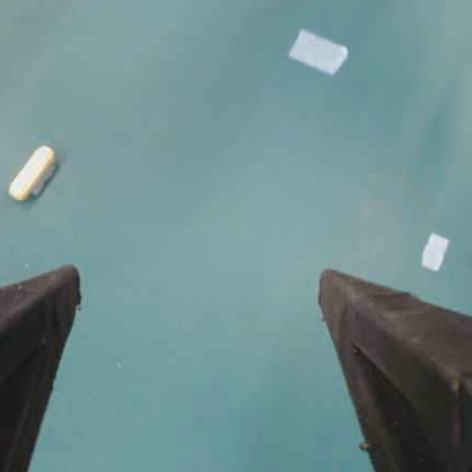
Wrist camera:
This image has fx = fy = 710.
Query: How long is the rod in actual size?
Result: Somewhere around 3 cm.
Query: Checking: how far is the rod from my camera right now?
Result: Roughly 29 cm from the viewpoint.
